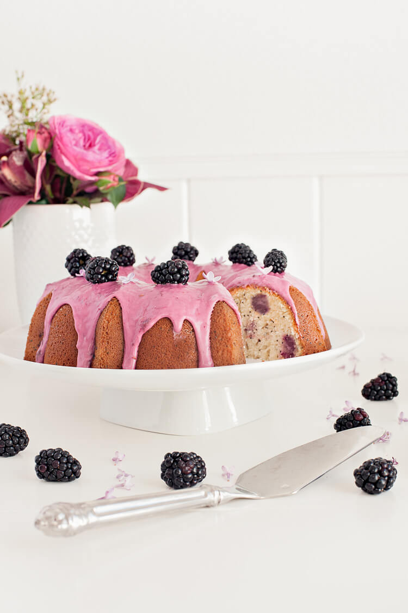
The camera is separated from the bundt cake at pixel column 174, row 313 by 74.3 cm.
In real life, the bundt cake at pixel column 174, row 313 is about 22.1 cm long.
Edge to edge, the blackberry at pixel column 183, row 469 spans 2.4 cm.
In this photo, of the blackberry at pixel column 183, row 469 and the white ceramic vase at pixel column 55, row 244, the more distant one is the white ceramic vase.
The distance between the camera and the cake server at pixel column 246, row 487 comes out to 64.1 cm.
